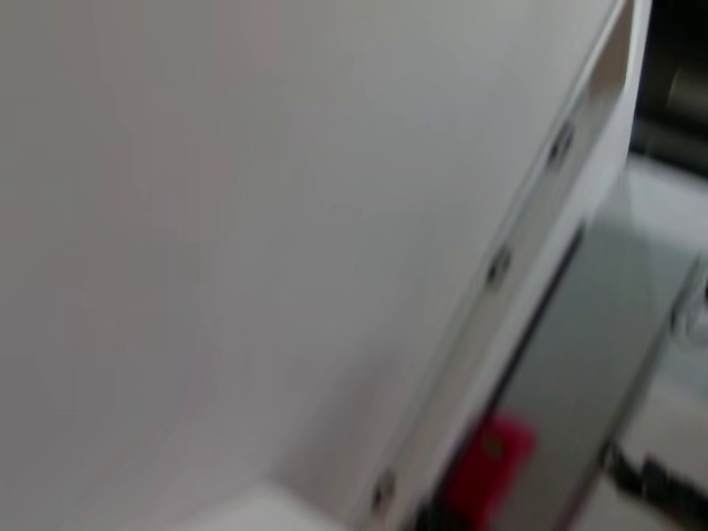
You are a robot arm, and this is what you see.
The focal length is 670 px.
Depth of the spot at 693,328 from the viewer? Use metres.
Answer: 2.46 m
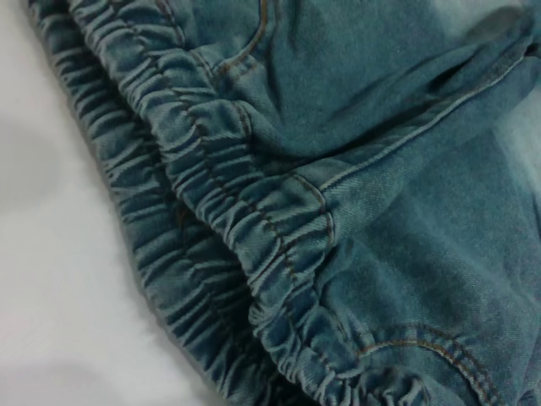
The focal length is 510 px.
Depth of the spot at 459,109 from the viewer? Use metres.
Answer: 0.27 m
